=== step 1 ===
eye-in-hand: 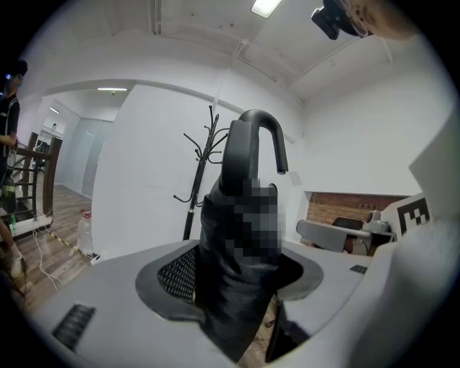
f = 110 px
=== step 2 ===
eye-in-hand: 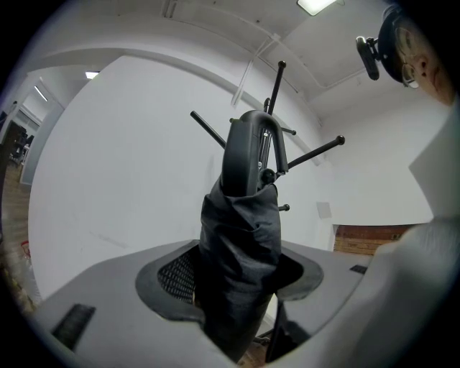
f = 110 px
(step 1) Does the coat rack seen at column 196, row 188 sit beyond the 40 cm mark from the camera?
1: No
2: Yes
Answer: 2
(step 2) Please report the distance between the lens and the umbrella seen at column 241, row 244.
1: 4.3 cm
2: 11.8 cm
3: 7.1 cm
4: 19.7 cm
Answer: 3
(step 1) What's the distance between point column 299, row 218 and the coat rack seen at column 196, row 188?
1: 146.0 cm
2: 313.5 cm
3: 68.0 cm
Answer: 1
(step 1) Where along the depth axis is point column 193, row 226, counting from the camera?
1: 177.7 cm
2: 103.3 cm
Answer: 2
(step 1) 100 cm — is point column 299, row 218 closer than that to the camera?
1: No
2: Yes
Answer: 1
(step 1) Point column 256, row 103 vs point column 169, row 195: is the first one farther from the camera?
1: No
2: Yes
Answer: 2
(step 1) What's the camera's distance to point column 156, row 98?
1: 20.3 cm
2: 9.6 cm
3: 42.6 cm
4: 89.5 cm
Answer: 4
